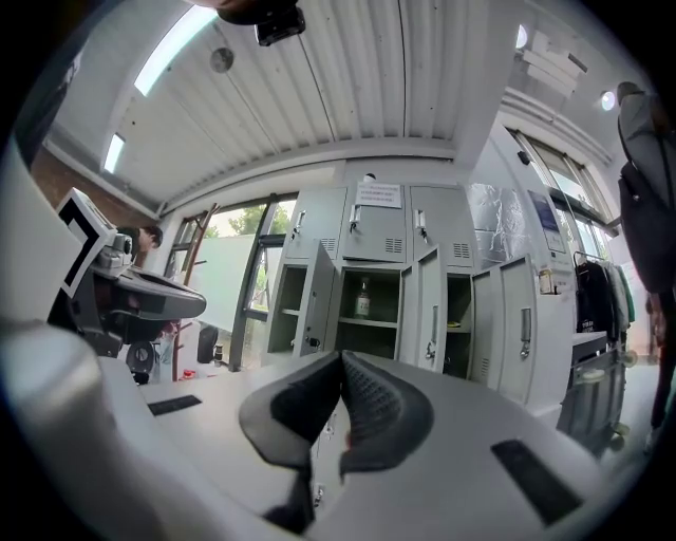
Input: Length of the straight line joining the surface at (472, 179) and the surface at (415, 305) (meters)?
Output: 1.719 meters
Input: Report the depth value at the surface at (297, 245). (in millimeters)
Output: 783 millimeters
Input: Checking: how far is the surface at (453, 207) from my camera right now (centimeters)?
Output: 65.7 centimeters
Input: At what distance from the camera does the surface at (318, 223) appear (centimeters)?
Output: 79.5 centimeters
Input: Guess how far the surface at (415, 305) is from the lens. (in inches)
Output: 18.2 inches
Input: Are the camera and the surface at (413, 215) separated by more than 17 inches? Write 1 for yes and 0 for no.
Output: 1
